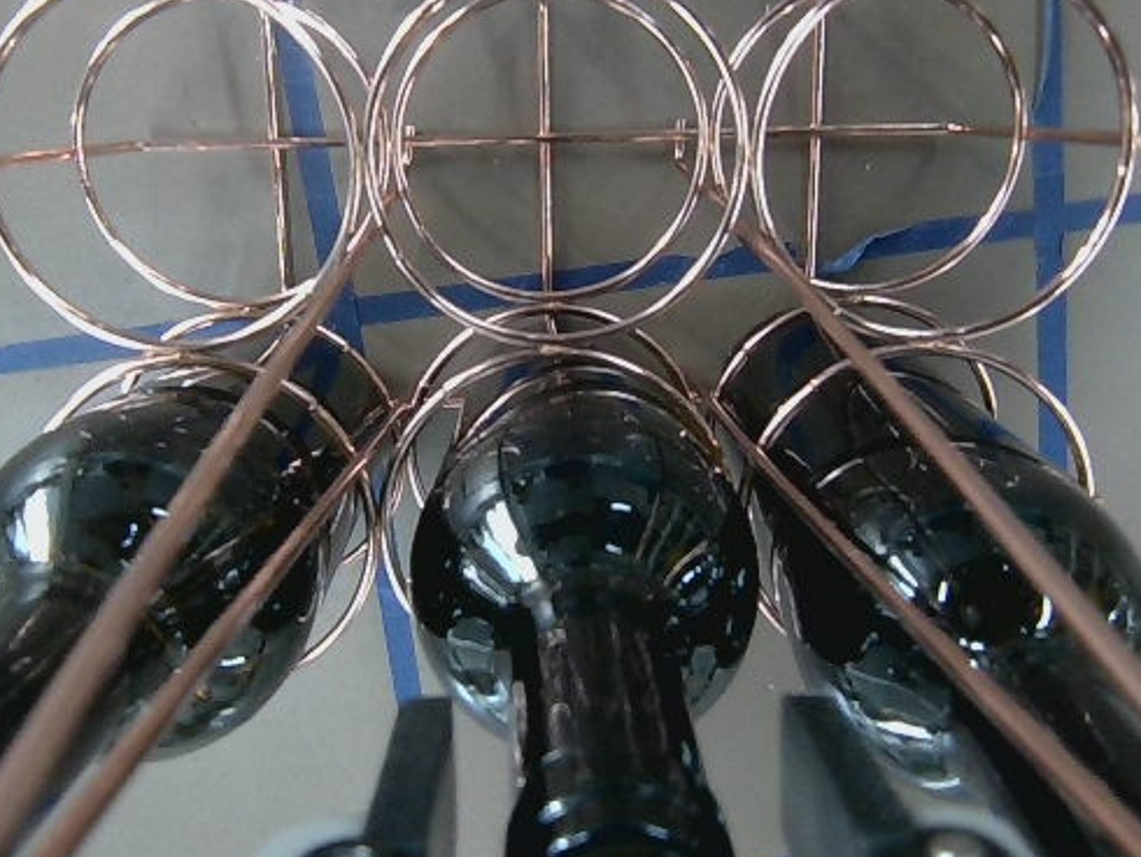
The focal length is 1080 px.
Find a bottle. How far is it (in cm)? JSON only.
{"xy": [585, 567], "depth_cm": 20.4}
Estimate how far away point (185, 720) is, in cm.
20.5
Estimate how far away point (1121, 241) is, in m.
0.360
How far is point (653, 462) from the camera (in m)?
0.224
